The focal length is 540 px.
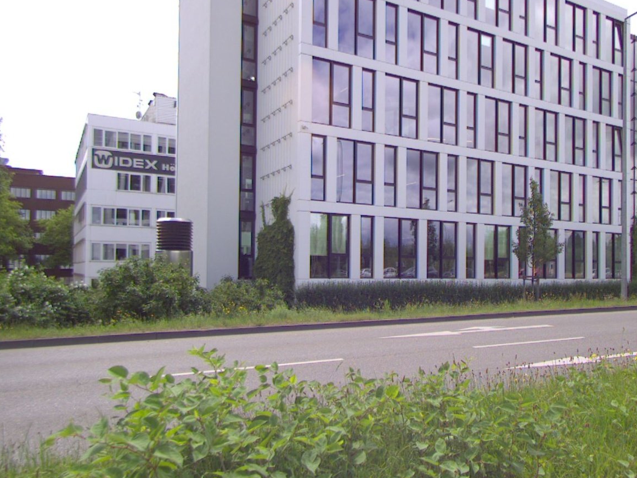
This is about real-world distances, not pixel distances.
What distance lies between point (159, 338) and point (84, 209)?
159 feet

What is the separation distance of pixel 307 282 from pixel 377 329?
12.8 m

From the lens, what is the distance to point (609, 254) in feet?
116

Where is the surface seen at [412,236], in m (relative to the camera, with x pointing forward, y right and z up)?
(27.96, 4.93, 0.11)

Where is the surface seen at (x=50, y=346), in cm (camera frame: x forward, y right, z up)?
(937, -446, -173)

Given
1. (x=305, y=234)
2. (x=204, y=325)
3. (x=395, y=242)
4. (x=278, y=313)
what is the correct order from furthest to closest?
(x=395, y=242)
(x=305, y=234)
(x=278, y=313)
(x=204, y=325)

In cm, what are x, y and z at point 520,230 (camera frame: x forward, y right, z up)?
(2585, 990, 40)

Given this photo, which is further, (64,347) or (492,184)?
(492,184)

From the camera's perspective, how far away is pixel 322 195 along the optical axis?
84.3 feet

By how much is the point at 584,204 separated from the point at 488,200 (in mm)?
8137

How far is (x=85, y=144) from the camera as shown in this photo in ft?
179

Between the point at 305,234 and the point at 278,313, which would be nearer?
the point at 278,313

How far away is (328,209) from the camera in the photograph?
25.7 m

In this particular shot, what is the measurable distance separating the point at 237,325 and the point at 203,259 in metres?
18.4

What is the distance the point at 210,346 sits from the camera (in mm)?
9377

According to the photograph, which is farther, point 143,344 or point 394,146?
point 394,146

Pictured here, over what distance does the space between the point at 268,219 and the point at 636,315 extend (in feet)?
60.6

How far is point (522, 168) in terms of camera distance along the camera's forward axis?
105 ft

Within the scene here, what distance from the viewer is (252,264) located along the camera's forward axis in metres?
28.9

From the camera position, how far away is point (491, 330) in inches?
442

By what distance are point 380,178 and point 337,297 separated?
6.42 m

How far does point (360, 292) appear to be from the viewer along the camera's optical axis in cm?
2495

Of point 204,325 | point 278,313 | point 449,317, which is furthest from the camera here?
point 449,317
